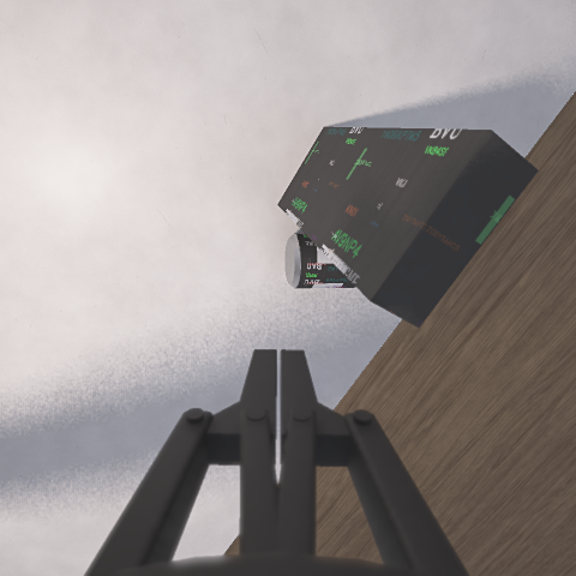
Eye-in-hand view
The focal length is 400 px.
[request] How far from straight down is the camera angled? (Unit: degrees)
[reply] 25 degrees
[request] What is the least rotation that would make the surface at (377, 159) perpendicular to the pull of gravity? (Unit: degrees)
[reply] 90 degrees
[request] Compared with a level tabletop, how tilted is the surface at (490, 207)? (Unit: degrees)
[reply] 0 degrees
